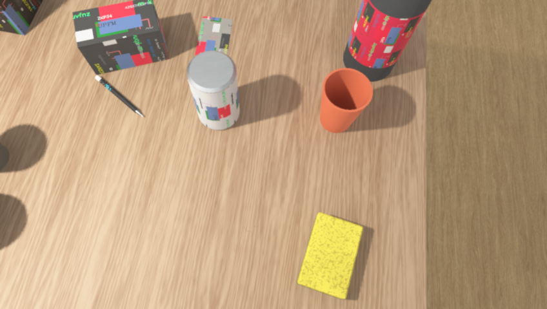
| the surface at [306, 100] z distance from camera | 25.4 inches |
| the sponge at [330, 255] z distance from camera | 20.9 inches |
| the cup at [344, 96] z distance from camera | 24.1 inches |
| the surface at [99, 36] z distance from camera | 23.0 inches |
